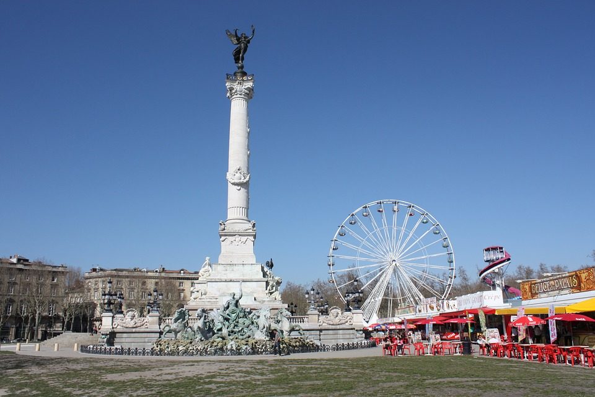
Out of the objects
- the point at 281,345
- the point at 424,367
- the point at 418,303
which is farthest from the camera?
the point at 418,303

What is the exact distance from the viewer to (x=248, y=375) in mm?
15961

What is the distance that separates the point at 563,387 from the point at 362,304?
52543mm

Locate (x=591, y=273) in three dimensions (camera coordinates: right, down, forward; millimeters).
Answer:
(14257, 3651, 23703)

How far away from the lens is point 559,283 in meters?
26.6

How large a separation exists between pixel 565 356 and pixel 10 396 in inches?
751

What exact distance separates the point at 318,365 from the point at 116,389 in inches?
314

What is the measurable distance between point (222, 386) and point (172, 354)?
42.2ft

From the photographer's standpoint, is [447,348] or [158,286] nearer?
[447,348]

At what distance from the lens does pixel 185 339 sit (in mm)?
26922

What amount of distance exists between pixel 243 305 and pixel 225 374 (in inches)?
792

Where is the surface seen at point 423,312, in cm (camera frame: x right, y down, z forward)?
(1154, 1052, 4497)

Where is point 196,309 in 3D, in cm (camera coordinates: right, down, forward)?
(-737, 809, 3556)

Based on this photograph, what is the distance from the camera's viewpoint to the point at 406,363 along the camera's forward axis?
19375 millimetres

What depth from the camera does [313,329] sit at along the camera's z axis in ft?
103

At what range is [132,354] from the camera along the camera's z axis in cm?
2548

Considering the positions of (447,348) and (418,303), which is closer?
(447,348)

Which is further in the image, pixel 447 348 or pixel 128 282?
pixel 128 282

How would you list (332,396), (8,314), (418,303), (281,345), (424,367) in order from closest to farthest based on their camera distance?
(332,396), (424,367), (281,345), (418,303), (8,314)

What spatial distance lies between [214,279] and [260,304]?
435cm

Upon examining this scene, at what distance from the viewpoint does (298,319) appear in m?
33.5

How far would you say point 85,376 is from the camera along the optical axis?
16500 mm

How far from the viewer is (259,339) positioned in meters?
26.6
